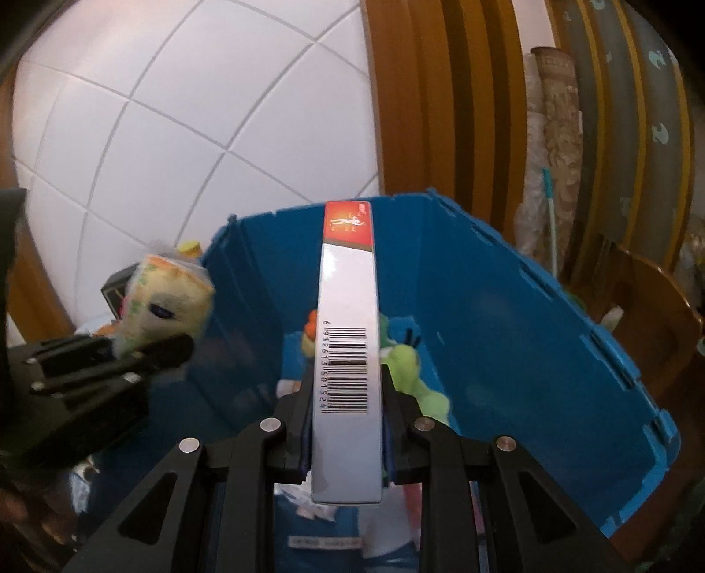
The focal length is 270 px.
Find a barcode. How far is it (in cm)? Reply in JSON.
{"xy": [348, 344], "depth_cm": 9.8}
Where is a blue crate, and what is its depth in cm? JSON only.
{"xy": [485, 300], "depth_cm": 33.3}
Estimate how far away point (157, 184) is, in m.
0.65
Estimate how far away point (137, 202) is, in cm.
65.6
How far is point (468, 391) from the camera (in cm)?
38.7
